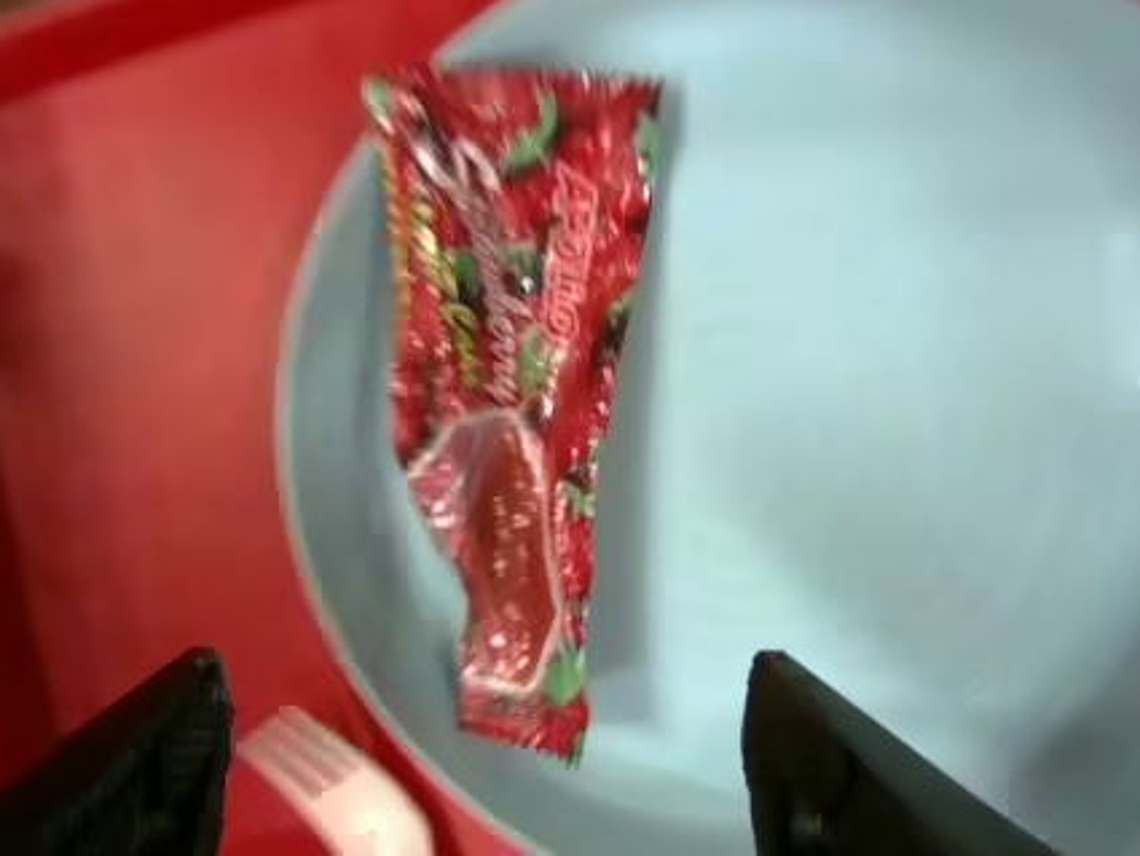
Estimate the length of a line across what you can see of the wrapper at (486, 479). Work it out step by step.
Physical span ≈ 13.6 cm
Opposite edges: (470, 730), (514, 68)
Span in pixels = √((514 − 470)² + (730 − 68)²) = 663 px
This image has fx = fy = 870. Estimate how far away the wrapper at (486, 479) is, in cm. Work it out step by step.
Depth = focal length × physical span ÷ span in pixels = 870 × 13.6 ÷ 663 = 17.8 cm
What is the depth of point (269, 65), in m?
0.20
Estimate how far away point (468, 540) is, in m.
0.18
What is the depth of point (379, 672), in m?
0.19
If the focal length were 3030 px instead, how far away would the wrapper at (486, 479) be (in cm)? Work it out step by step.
Depth = focal length × physical span ÷ span in pixels = 3030 × 13.6 ÷ 663 = 62.2 cm
